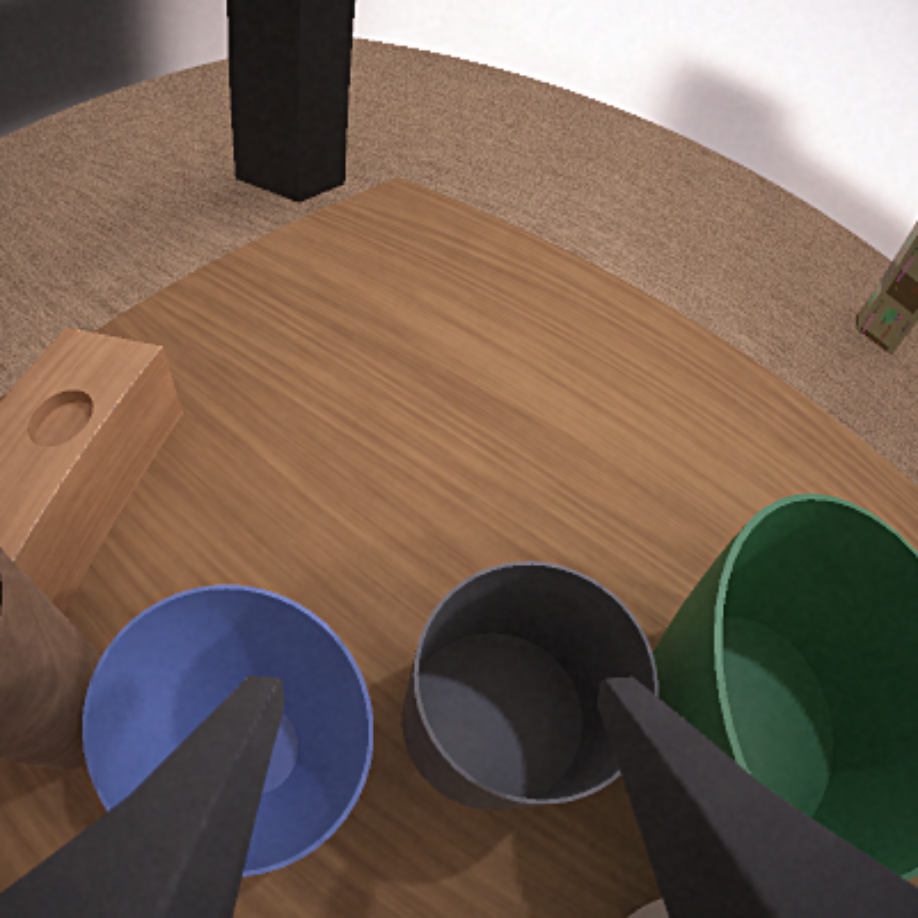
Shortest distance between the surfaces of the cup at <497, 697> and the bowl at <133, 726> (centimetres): 1.1
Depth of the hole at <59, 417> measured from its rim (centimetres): 0.7
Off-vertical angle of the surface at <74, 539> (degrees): 0
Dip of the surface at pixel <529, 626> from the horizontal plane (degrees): 89
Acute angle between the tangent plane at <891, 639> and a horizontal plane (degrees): 82
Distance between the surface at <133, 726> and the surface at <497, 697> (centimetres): 12.3
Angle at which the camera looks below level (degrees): 51
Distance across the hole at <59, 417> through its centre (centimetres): 3.1
